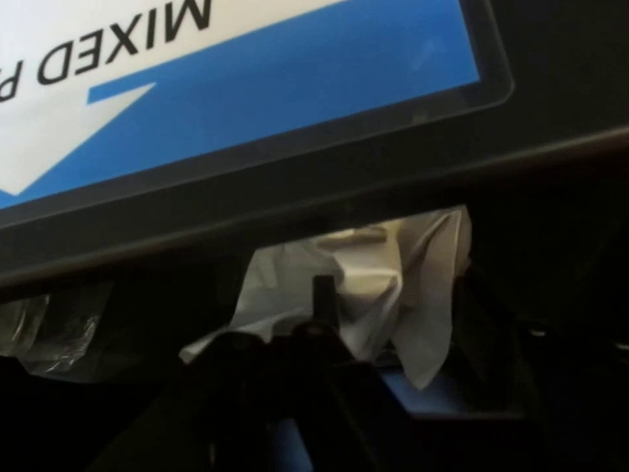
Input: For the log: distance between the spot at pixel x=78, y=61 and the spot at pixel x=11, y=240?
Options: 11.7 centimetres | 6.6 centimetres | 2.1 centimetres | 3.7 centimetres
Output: 6.6 centimetres
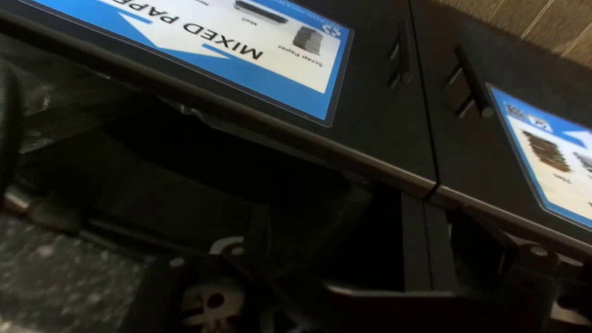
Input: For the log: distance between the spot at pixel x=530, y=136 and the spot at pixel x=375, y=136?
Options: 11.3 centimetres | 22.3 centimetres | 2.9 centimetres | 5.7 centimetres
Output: 22.3 centimetres
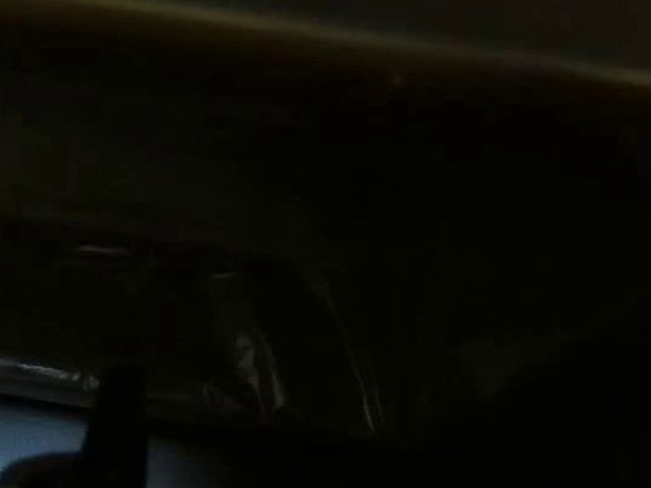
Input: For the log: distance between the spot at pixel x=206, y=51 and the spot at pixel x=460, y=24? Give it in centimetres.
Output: 2.8 centimetres
